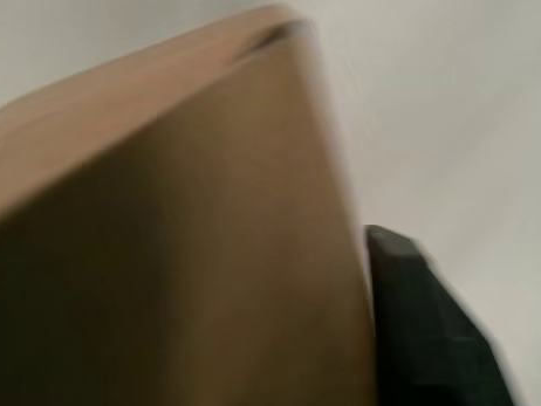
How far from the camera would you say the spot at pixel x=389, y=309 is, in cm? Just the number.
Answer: 7
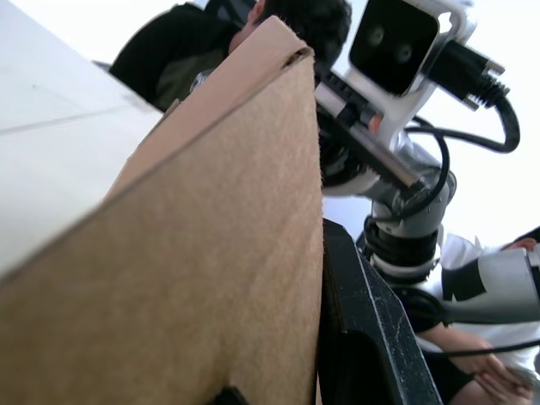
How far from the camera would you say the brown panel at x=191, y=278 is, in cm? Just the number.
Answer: 5
